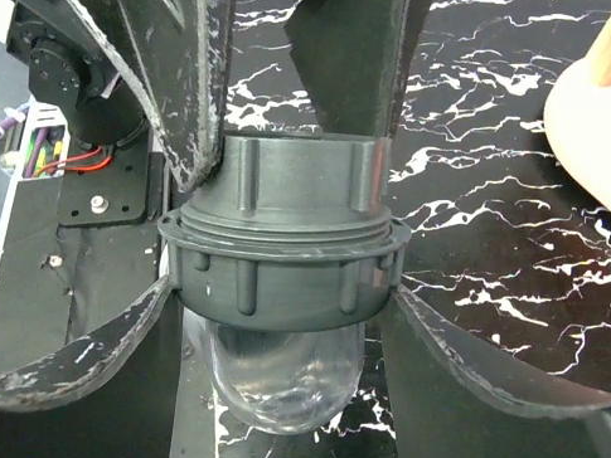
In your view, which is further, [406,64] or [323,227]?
[406,64]

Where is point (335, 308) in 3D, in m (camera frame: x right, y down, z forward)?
(0.007, 0.019, 0.117)

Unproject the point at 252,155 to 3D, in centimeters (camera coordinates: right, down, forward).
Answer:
(-1.2, -1.6, 11.0)

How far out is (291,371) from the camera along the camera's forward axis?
13.3 centimetres

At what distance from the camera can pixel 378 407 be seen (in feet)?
1.060

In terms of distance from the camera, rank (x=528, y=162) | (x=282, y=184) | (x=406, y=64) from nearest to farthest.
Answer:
(x=282, y=184) → (x=406, y=64) → (x=528, y=162)

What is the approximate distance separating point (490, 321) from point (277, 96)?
0.879ft

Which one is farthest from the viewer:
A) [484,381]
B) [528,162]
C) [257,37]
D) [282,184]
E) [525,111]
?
[257,37]

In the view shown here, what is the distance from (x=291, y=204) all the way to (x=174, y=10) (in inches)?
2.00

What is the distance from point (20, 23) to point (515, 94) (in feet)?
1.335

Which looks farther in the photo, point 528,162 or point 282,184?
point 528,162

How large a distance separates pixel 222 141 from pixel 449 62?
0.427 metres

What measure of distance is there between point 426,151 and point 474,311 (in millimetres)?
146

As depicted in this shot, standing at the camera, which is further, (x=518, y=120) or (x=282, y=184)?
(x=518, y=120)

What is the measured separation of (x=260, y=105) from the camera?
0.453 m

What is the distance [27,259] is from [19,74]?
21.3 centimetres

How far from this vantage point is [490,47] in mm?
491

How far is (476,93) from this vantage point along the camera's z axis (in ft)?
1.510

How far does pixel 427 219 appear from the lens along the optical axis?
39.4 centimetres

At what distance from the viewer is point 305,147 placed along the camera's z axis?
11.0cm

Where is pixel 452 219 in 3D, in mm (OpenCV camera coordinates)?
(117, -8, 394)

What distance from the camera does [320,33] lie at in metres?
0.163

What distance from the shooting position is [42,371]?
81mm
